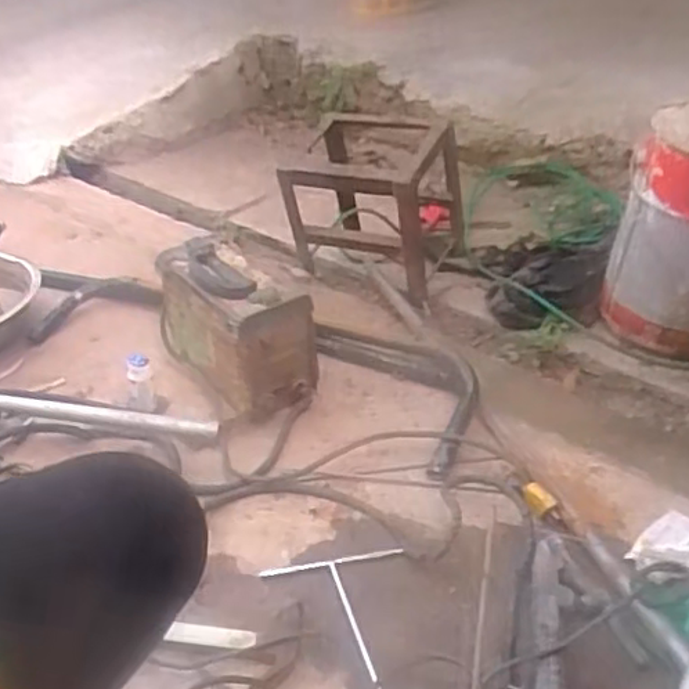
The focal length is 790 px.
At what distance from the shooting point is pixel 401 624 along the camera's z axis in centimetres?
92.6

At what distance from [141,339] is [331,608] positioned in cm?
70.0

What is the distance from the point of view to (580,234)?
1.793 meters

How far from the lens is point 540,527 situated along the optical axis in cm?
104.6

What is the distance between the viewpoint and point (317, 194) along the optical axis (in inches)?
79.50

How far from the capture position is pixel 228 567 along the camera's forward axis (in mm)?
996

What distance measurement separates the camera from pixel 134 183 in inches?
87.88

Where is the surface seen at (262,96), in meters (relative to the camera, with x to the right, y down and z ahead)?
(-0.281, -0.825, 2.710)

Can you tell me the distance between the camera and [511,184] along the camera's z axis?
2118mm

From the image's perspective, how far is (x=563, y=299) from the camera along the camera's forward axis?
155.5 cm

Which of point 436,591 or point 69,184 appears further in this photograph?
point 69,184

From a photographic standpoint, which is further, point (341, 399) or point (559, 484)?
point (341, 399)

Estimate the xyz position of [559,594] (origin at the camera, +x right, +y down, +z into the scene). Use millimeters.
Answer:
(252, 295, 935)

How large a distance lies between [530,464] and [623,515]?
0.463 feet

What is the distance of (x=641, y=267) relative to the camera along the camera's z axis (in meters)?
1.435

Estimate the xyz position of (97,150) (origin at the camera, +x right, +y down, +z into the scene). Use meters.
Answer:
(-0.719, -0.564, 2.293)

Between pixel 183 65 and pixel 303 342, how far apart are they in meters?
1.488

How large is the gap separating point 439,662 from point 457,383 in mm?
535

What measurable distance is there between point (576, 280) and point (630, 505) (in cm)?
56.7

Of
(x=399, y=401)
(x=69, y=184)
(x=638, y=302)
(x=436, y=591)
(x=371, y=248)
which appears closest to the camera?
(x=436, y=591)

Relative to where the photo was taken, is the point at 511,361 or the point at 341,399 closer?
the point at 341,399

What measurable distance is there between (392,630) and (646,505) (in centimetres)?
41.8

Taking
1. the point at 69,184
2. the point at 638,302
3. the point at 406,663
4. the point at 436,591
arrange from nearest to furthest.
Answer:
the point at 406,663 → the point at 436,591 → the point at 638,302 → the point at 69,184
